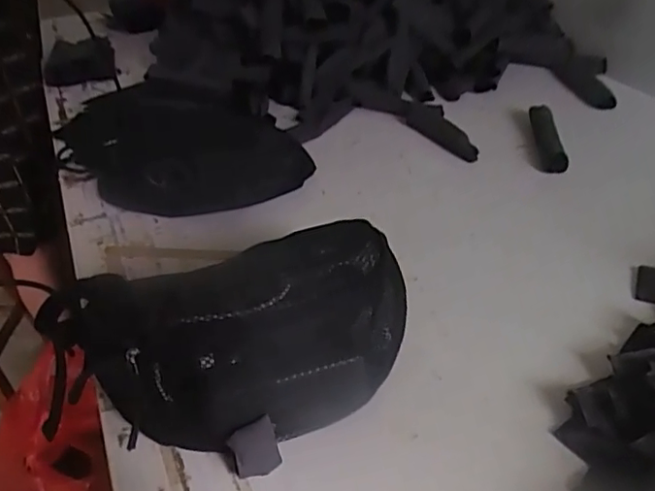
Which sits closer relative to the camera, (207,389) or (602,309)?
(207,389)

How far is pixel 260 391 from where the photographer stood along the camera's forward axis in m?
0.423

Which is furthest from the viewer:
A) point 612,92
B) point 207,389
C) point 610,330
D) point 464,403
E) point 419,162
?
point 612,92

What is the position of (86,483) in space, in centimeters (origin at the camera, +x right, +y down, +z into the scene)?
(-42.7, 42.2, 98.0)

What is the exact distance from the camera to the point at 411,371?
506mm

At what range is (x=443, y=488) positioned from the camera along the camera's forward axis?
41.6 centimetres

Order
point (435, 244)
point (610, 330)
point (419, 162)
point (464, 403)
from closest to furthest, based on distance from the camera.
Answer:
point (464, 403) < point (610, 330) < point (435, 244) < point (419, 162)

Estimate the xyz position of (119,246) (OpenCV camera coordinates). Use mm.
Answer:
(-254, 2, 696)

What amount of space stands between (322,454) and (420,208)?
37.9 centimetres

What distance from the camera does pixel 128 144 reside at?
79.2cm

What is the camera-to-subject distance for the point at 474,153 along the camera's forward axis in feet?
2.603

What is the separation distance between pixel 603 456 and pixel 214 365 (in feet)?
0.949

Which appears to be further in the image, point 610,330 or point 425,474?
point 610,330

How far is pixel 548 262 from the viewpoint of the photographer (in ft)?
1.998

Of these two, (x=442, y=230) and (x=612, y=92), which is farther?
(x=612, y=92)

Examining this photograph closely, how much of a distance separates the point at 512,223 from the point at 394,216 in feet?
0.442

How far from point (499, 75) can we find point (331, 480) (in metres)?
0.759

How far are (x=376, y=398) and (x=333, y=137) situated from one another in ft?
1.600

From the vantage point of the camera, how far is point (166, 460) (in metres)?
0.438

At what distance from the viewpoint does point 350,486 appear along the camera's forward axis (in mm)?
414

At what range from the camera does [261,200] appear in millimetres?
726

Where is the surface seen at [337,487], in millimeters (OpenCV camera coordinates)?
(7, 178, 414)

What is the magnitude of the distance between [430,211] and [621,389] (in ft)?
1.072
